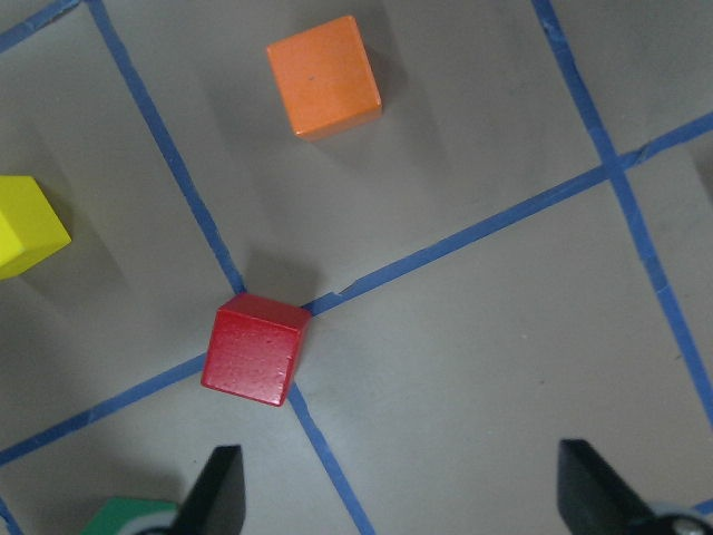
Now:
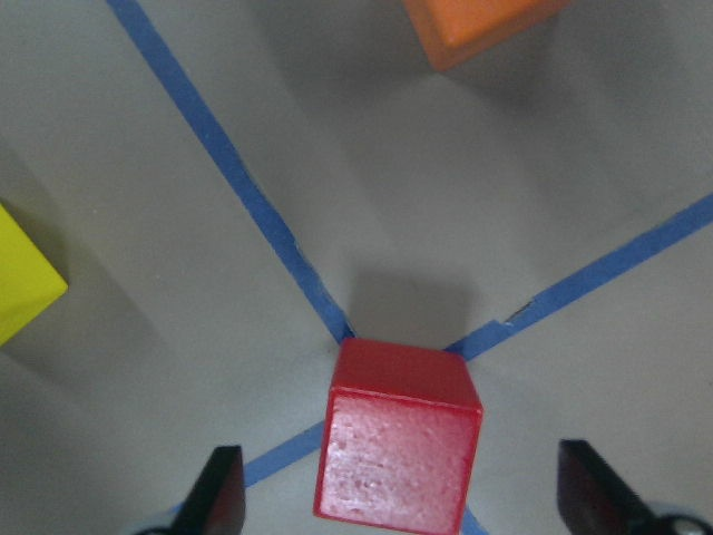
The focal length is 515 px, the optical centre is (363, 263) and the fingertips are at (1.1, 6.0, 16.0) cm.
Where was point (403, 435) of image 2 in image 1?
[255, 341]
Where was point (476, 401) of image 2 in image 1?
[299, 327]
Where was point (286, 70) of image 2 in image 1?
[222, 128]
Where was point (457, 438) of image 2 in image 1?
[286, 346]
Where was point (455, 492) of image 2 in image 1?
[283, 377]
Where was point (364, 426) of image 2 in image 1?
[233, 334]
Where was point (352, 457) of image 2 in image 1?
[225, 352]
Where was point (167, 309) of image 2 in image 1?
[132, 262]
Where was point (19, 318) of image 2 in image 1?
[36, 256]
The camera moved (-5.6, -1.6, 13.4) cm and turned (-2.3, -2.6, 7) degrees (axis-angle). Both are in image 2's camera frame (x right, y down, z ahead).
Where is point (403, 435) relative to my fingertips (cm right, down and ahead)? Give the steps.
Same point in image 1: (255, 341)
Lens distortion: small
With the camera's turn undone = (255, 341) rotated by (2.3, 2.6, -7) degrees = (289, 330)
Shift in x = 289 - 403 = -114 px
Pixels from centre = 289 - 363 = -74 px
Depth = (focal length · move right - pixels from centre · move ahead) / shift = (515 · (-5.6) - (-74) · 13.4) / (-114) = (-2884 - (-991.6)) / (-114) = -1892.4 / (-114) = 16.6 cm
Right of the camera = (x - centre x) · depth / focal length = (403 - 363) · 16.6 / 515 = 1.3 cm
Down from the camera = (y - centre y) · depth / focal length = (435 - 263) · 16.6 / 515 = 5.5 cm
Offset = (right, down, depth) - fingertips = (1.3, 5.5, 16.6) - (1.1, 6.0, 16.0) = (0.2, -0.5, 0.6) cm
Would the fingertips close on that exact spot? maybe
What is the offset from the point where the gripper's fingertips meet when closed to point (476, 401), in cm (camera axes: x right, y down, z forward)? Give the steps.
Same point in image 1: (299, 327)
Lens distortion: small
With the camera's turn undone = (299, 327) rotated by (2.3, 2.6, -7) degrees = (330, 312)
Shift in x = 330 - 476 = -146 px
Pixels from centre = 330 - 363 = -33 px
Depth = (focal length · move right - pixels from centre · move ahead) / shift = (515 · (-5.6) - (-33) · 13.4) / (-146) = (-2884 - (-442.2)) / (-146) = -2441.8 / (-146) = 16.7 cm
Right of the camera = (x - centre x) · depth / focal length = (476 - 363) · 16.7 / 515 = 3.7 cm
Down from the camera = (y - centre y) · depth / focal length = (401 - 263) · 16.7 / 515 = 4.5 cm
Offset = (right, down, depth) - fingertips = (3.7, 4.5, 16.7) - (1.1, 6.0, 16.0) = (2.6, -1.5, 0.7) cm
Would the fingertips close on that exact spot? maybe
